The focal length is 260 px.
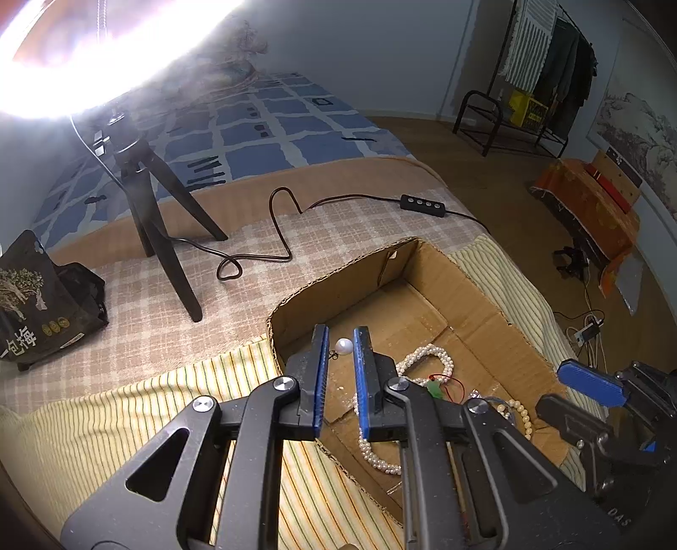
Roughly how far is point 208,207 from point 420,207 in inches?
12.09

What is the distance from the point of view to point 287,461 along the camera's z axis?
16.3cm

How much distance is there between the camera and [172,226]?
0.996 feet

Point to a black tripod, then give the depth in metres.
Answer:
[165, 237], 0.192 metres

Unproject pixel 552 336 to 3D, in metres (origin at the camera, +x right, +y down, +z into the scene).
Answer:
(0.286, 0.094, 0.253)

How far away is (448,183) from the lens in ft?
3.63

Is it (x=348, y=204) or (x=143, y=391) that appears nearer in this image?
(x=143, y=391)

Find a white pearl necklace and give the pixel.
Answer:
(422,353)

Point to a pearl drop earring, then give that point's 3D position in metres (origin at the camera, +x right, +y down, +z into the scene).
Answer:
(344, 347), at (0.002, 0.039, 0.123)

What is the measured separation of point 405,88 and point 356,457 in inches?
75.86

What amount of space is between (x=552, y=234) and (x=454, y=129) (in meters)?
1.02

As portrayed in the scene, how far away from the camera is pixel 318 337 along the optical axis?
4.33 inches

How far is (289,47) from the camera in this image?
989mm

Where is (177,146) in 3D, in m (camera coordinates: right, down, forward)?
(-0.383, -0.285, 0.480)

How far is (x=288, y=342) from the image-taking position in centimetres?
21.7

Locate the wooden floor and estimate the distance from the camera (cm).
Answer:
[508, 203], 108.7 cm

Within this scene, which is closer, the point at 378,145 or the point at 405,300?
the point at 405,300

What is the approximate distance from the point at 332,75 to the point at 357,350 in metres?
1.61

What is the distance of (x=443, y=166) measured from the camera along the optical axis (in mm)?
1204

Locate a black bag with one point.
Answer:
(38, 305)

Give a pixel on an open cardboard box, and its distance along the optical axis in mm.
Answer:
[487, 305], 207 mm

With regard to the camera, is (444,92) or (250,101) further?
(444,92)

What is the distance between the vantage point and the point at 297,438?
65mm
